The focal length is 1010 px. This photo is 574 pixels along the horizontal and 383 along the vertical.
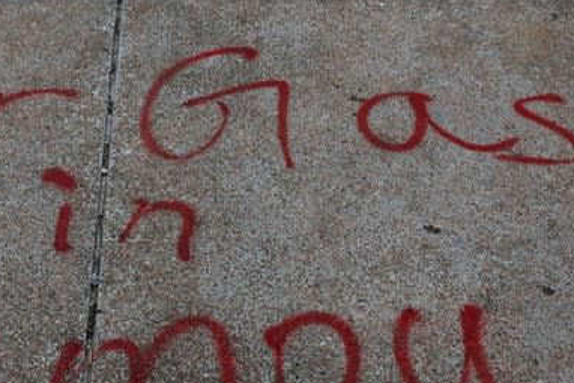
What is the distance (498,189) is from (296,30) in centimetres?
110

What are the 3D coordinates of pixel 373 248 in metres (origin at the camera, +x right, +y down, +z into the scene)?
(0.27, 0.18, 3.22)

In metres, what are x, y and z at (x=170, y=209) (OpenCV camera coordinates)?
(-0.38, 0.06, 3.30)

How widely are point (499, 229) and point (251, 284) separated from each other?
837 millimetres

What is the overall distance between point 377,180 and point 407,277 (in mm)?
439

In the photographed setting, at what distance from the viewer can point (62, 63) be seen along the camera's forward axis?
3825 millimetres

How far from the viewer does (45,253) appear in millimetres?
3121

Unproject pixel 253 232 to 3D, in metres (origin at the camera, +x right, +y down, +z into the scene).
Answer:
(-0.11, 0.13, 3.25)

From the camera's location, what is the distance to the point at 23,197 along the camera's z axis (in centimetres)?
330

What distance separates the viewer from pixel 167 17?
409cm

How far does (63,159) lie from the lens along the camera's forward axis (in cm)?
343

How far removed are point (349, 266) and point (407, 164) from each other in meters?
0.53

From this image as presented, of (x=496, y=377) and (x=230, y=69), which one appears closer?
(x=496, y=377)

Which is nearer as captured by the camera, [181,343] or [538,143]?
[181,343]

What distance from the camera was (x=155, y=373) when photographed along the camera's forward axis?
281 centimetres

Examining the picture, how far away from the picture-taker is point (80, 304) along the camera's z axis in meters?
2.98

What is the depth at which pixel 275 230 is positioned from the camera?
326 cm

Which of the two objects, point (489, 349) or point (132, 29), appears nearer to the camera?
point (489, 349)

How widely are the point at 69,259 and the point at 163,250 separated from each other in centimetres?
29

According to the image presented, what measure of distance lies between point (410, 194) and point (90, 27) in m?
1.50

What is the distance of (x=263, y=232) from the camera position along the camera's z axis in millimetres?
3253
